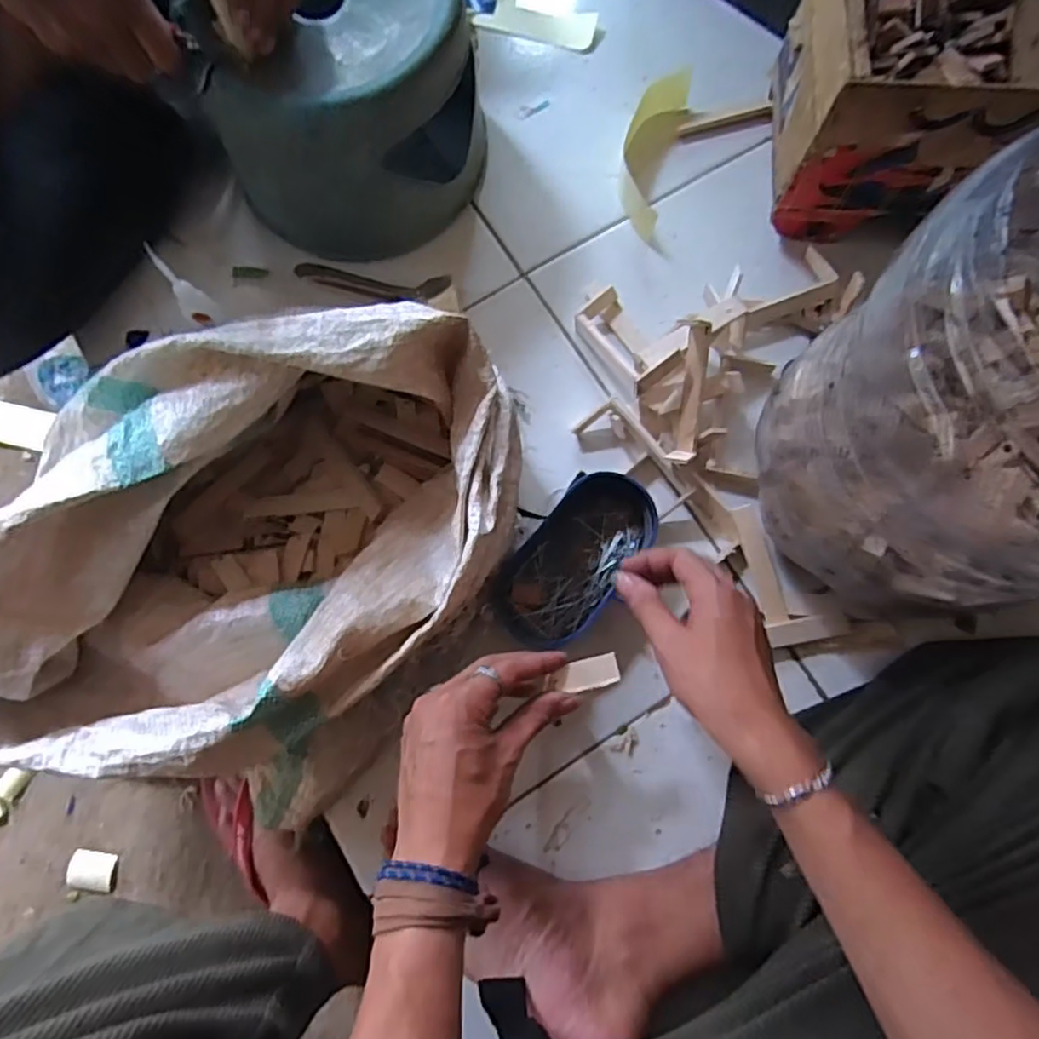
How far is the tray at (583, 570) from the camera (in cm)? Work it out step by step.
Edges: (641, 486), (511, 635)
True size ≈ 16.8 cm
Size in pixels = √((641 − 511)² + (635 − 486)²) = 198 px
Focal length ≈ 660 px
Distance = focal length × true size / size in pixels = 660 × 16.8 / 198 = 56.0 cm
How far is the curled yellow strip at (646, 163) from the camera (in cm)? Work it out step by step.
Edges: (689, 68), (642, 241)
True size ≈ 17.4 cm
Size in pixels = √((689 − 642)² + (241 − 68)²) = 179 px
Distance = focal length × true size / size in pixels = 660 × 17.4 / 179 = 64.2 cm
